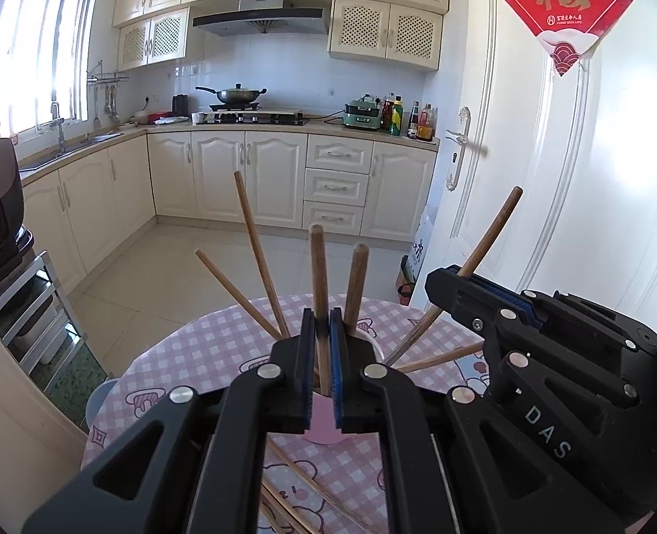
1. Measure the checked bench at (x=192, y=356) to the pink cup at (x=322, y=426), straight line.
Approx. 189 millimetres.
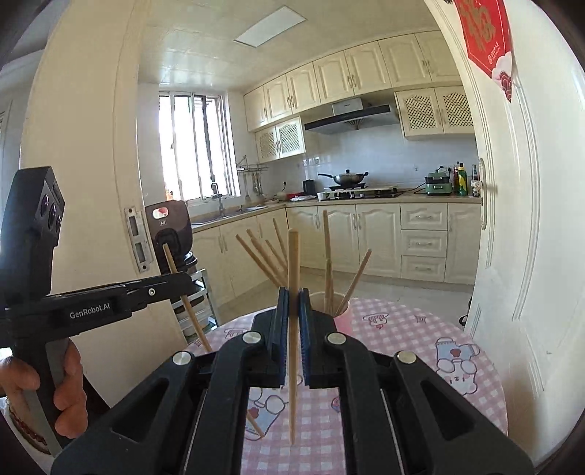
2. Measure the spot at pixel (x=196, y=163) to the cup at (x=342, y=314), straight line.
Approx. 2392 millimetres.
